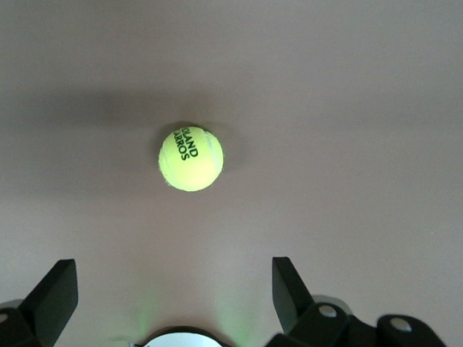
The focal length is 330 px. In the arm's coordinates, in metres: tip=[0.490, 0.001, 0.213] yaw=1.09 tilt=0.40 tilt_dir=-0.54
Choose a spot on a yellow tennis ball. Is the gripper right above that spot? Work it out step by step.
Yellow tennis ball: at (191, 153)
Where the gripper would land: (188, 99)
Gap right in the image ~ 0.004 m
Gap up in the image ~ -0.033 m
Image right, in the arm's axes = (cos(yaw), sin(yaw)) = (cos(1.09), sin(1.09)) = (0.462, 0.887)
Image up, in the arm's axes = (-sin(yaw), cos(yaw)) = (-0.887, 0.462)
Move = gap right * image right + gap up * image up = 0.004 * (0.462, 0.887) + (-0.033) * (-0.887, 0.462) = (0.031, -0.012) m
Target = tip + move = (0.490, 0.001) + (0.031, -0.012) = (0.521, -0.011) m
Length of the move = sqrt(0.031**2 + (-0.012)**2) = 0.033 m
Lined up (within 0.02 m)? 0.033 >= 0.02, so no
